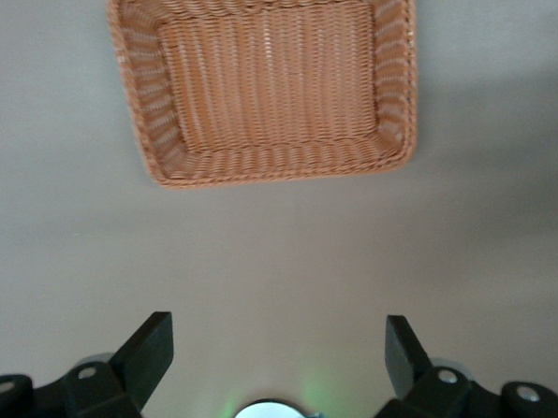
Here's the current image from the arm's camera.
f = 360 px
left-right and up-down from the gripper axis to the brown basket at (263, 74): Left 4.2 cm, up 19.7 cm
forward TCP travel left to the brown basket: 33.2 cm
